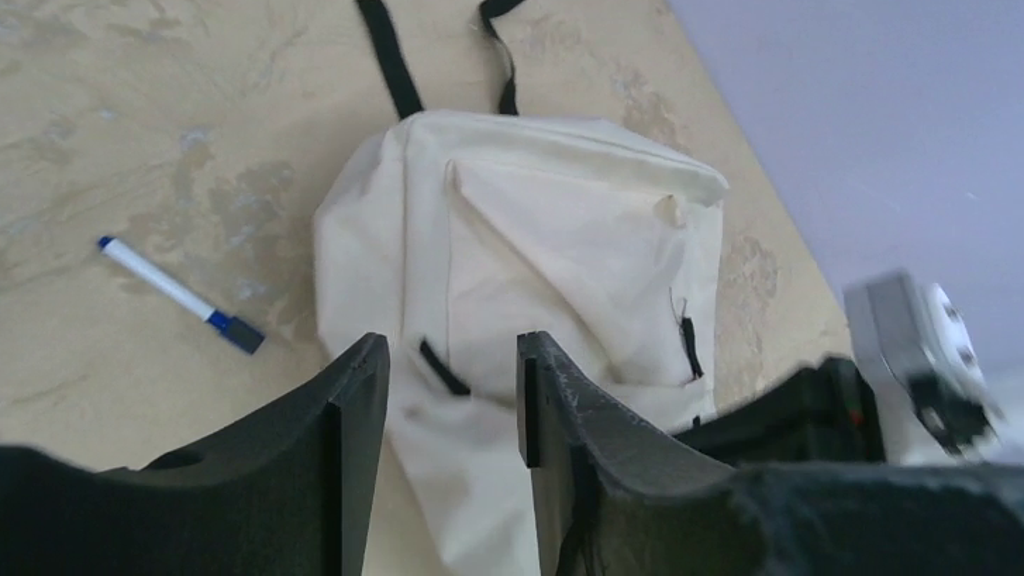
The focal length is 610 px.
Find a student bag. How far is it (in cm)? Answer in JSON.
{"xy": [548, 224], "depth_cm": 40.7}
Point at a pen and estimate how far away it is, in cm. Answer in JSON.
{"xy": [179, 295], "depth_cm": 34.6}
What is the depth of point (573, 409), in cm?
9.4
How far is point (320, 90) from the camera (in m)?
0.435
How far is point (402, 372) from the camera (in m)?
0.345
